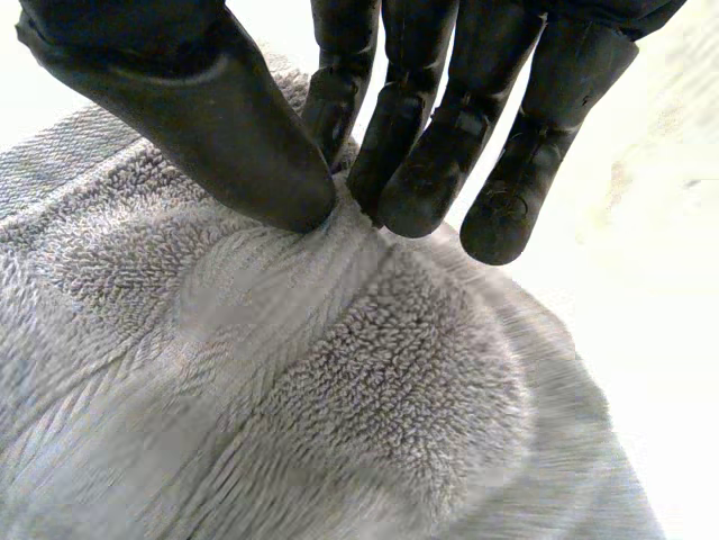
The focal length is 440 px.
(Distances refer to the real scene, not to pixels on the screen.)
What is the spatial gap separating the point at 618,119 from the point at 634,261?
0.639ft

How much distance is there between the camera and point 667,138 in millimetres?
562

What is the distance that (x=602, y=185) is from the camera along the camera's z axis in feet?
2.03

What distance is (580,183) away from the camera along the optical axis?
2.101 ft

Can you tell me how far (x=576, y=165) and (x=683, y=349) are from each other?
0.28m

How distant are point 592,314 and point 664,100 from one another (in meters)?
0.31

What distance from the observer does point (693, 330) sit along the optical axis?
0.57m

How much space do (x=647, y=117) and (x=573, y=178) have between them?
0.12 m

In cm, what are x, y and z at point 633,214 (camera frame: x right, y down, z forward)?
(37.9, -7.1, 59.9)

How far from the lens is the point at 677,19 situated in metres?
0.54

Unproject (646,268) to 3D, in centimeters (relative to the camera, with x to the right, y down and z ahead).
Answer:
(39.5, 0.3, 59.5)

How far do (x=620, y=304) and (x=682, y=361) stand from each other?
85 mm

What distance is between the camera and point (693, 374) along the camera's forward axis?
47.4 centimetres

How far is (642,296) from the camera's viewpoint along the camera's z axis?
58.0cm

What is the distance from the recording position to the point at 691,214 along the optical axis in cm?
55.5

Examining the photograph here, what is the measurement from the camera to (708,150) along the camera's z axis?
537 millimetres

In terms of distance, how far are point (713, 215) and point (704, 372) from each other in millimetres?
196

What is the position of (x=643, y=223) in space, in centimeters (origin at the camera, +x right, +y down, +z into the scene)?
(38.8, -5.8, 59.2)
